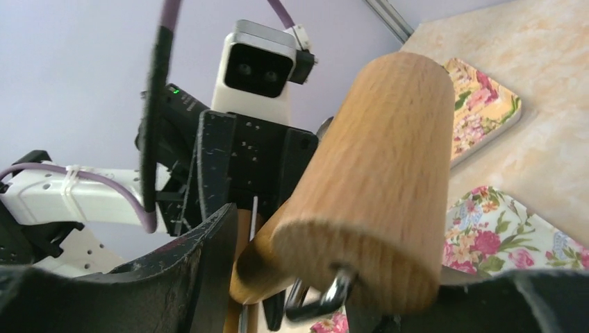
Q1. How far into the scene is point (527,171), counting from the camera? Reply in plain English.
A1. Around 0.297 metres.

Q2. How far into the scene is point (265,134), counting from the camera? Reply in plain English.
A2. Around 0.200 metres.

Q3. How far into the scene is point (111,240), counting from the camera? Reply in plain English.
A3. Around 0.770 metres.

